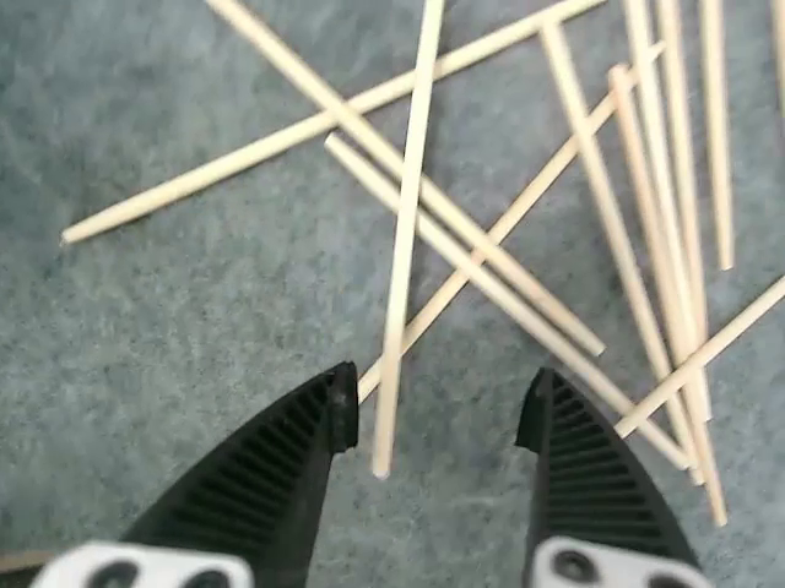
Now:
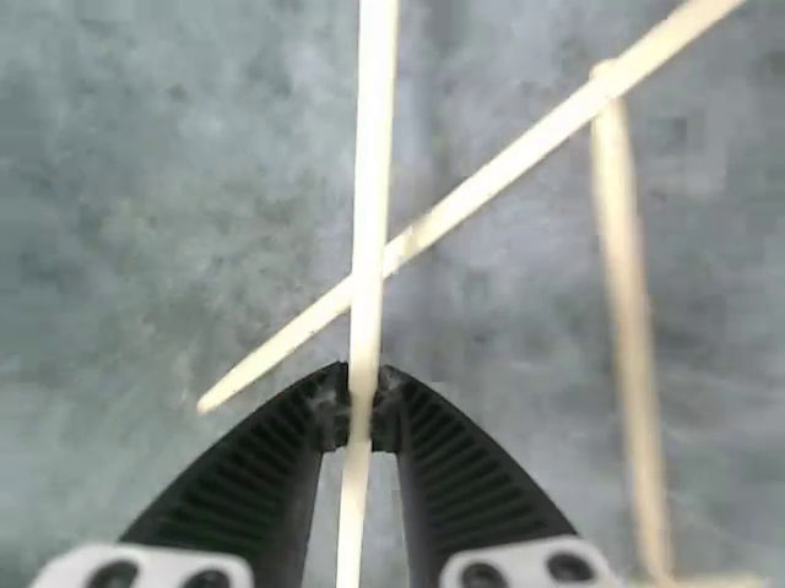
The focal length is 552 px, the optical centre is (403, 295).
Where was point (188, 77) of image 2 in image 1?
out of view
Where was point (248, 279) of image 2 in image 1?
[124, 133]
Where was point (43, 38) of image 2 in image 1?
out of view
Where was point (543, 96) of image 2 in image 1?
out of view
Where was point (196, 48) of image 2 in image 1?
out of view
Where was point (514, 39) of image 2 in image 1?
out of view
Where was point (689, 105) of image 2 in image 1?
out of view
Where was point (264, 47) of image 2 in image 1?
out of view
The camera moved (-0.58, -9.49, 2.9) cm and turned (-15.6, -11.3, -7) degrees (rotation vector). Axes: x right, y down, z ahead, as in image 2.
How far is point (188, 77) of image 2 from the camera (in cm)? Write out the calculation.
Same point in image 1: out of view, so can't triangulate
Estimated depth ≈ 10.4 cm
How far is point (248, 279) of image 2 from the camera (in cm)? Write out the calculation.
Same point in image 1: (124, 133)
Lens distortion: small
Corrected for the turn = (124, 133) rotated by (15.6, 11.3, 7) degrees = (255, -58)
Parallax in y = -58 − 279 = -337 px
Pixels from centre = -58 − 295 = -353 px
Depth = (focal length × move down − pixels from centre × move ahead) ÷ parallax = (552 × (-9.49) − (-353) × 2.9) ÷ (-337) = (-5238.48 − (-1023.7)) ÷ (-337) = -4214.78 ÷ (-337) = 12.5 cm
